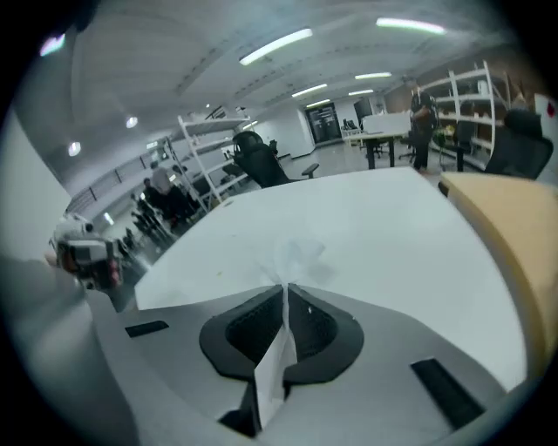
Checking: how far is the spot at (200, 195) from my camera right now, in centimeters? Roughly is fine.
That's 258 centimeters.
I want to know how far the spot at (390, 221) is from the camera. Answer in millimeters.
It's 182 millimeters away.
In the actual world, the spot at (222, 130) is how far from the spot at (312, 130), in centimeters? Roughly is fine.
About 459 centimeters.
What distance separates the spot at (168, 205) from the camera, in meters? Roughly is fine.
2.43 meters from the camera.
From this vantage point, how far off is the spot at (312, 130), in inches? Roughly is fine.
The depth is 219 inches.
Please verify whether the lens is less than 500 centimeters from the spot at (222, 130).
Yep.
